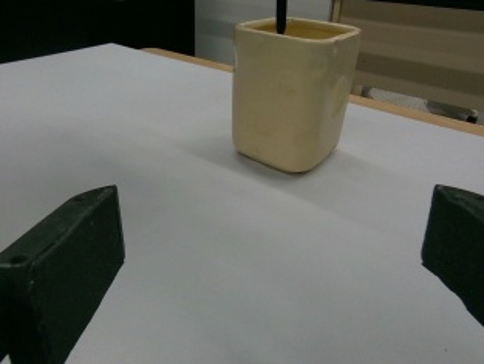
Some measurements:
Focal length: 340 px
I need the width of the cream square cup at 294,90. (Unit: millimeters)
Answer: 93
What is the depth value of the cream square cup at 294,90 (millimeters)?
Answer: 238
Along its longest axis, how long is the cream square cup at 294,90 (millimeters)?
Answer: 135
